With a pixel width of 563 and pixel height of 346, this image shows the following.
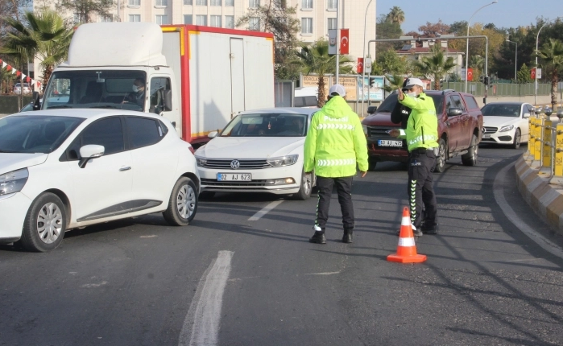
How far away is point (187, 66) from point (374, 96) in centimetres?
4070

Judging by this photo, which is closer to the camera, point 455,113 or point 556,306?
point 556,306

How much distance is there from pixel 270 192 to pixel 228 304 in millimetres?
6220

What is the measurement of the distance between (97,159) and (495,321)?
517cm

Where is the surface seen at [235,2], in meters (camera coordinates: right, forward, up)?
(-4.79, 77.96, 17.78)

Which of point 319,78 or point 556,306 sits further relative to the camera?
point 319,78

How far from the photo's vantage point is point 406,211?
310 inches

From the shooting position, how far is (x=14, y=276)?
704 cm

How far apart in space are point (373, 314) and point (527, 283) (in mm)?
1829

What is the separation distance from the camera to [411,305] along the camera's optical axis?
611cm

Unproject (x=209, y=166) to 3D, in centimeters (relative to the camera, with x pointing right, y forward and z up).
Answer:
(-119, 1242, 11)

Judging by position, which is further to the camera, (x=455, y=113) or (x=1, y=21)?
(x=1, y=21)

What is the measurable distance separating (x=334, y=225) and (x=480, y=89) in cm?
6713

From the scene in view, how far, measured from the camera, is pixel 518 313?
230 inches

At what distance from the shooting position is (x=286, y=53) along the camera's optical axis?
5716 centimetres

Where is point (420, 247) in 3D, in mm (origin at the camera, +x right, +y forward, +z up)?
(1610, 8685, -866)

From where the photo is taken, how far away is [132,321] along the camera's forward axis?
18.5 ft

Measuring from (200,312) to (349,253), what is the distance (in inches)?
112

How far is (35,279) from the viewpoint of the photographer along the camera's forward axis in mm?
6929

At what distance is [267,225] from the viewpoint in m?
10.2

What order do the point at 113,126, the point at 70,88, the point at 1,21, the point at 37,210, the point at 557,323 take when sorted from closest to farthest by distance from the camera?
the point at 557,323, the point at 37,210, the point at 113,126, the point at 70,88, the point at 1,21

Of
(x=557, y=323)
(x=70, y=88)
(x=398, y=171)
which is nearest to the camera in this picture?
(x=557, y=323)

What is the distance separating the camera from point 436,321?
564 centimetres
